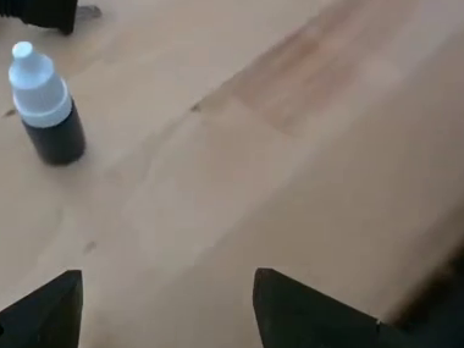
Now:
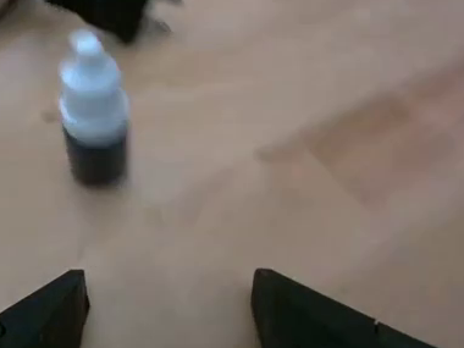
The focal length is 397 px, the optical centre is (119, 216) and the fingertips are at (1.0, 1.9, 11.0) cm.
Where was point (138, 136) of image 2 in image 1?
[88, 112]
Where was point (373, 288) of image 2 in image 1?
[304, 207]
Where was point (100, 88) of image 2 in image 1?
[42, 83]
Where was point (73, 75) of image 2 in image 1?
[18, 76]
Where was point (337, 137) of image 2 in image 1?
[258, 80]
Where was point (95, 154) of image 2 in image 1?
[53, 137]
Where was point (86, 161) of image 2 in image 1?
[47, 144]
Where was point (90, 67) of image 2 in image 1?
[30, 67]
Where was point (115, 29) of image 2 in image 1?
[54, 25]
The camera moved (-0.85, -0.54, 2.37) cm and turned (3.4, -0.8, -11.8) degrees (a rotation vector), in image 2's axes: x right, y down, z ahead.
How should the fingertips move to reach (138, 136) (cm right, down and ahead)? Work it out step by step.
Match in image 1: (88, 112)
Lens distortion: small
With the camera's turn undone = (88, 112) rotated by (-3.4, 0.8, 11.8) degrees = (113, 133)
Parallax in x = 113 − 138 = -25 px
Pixels from centre = 113 − 119 = -6 px
Depth = (focal length × move right − pixels from centre × move ahead) ÷ parallax = (397 × (-0.85) − (-6) × 2.37) ÷ (-25) = (-337.45 − (-14.22)) ÷ (-25) = -323.23 ÷ (-25) = 12.9 cm
Right of the camera = (x − centre x) × depth ÷ focal length = (138 − 119) × 12.9 ÷ 397 = 0.6 cm
Down from the camera = (y − centre y) × depth ÷ focal length = (136 − 216) × 12.9 ÷ 397 = -2.6 cm
From the fingertips = (right, down, depth) − fingertips = (0.6, -2.6, 12.9) − (1.0, 1.9, 11.0) = (-0.4, -4.5, 1.9) cm
If I closed now, would that point be between the fingertips? no
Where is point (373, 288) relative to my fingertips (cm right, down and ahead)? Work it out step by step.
Match in image 1: (304, 207)
Lens distortion: small
With the camera's turn undone = (304, 207) rotated by (-3.4, 0.8, 11.8) degrees = (307, 269)
Parallax in x = 307 − 373 = -66 px
Pixels from centre = 307 − 119 = 188 px
Depth = (focal length × move right − pixels from centre × move ahead) ÷ parallax = (397 × (-0.85) − 188 × 2.37) ÷ (-66) = (-337.45 − 445.56) ÷ (-66) = -783.01 ÷ (-66) = 11.9 cm
Right of the camera = (x − centre x) × depth ÷ focal length = (373 − 119) × 11.9 ÷ 397 = 7.6 cm
Down from the camera = (y − centre y) × depth ÷ focal length = (288 − 216) × 11.9 ÷ 397 = 2.2 cm
From the fingertips = (right, down, depth) − fingertips = (7.6, 2.2, 11.9) − (1.0, 1.9, 11.0) = (6.6, 0.3, 0.9) cm
If I closed now, would that point be between the fingertips? no
